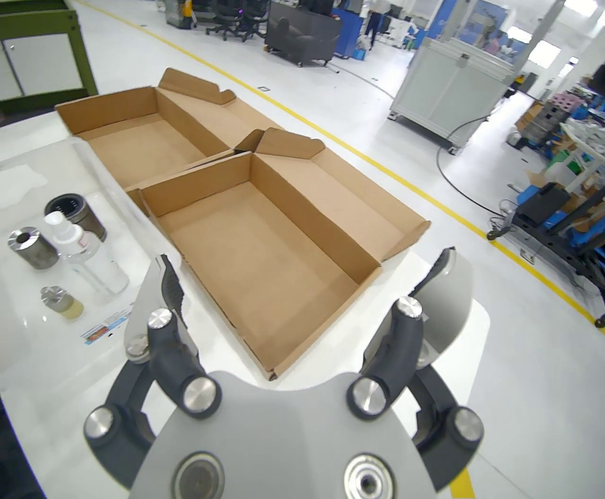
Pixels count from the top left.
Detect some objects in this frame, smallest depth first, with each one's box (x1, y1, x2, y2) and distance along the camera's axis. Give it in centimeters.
- clear spray bottle: [44, 212, 129, 295], 22.9 cm
- silver metal cylinder: [41, 286, 74, 313], 24.1 cm
- black metal cylinder: [44, 194, 107, 241], 30.6 cm
- open cardboard box: [130, 129, 430, 379], 41.5 cm
- open cardboard box: [56, 68, 279, 190], 50.3 cm
- white machine cabinet: [389, 0, 565, 154], 200.1 cm
- black office chair: [206, 0, 243, 41], 334.3 cm
- black office chair: [238, 0, 270, 42], 343.0 cm

